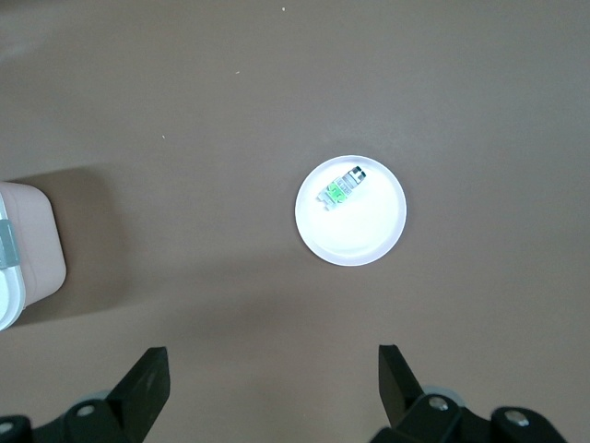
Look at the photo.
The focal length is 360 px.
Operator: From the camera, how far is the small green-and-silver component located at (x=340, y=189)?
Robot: 57.9 cm
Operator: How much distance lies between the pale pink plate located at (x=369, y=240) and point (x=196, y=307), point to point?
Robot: 32.5 cm
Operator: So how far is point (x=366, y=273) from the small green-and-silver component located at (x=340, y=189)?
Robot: 15.4 cm
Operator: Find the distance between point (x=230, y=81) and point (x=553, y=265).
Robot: 63.3 cm
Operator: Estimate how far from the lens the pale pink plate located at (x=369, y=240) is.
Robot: 61.0 cm
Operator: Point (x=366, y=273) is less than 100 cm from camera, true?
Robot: yes
